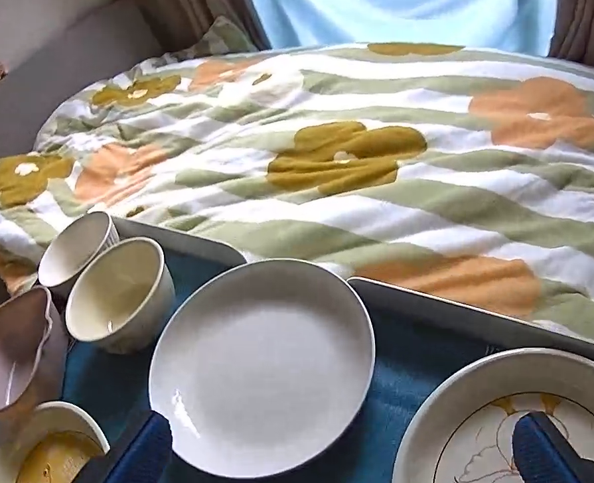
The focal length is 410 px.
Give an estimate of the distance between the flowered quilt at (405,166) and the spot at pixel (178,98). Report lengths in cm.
76.9
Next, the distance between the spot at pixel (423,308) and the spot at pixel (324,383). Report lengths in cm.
8.9
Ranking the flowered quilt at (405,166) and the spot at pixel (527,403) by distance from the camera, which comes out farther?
flowered quilt at (405,166)
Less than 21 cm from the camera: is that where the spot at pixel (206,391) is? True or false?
False.
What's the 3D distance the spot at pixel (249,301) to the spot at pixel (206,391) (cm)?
8.4
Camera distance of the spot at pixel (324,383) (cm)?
27.4
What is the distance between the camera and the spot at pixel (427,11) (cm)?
115.2
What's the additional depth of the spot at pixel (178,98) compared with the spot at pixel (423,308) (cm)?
86.1
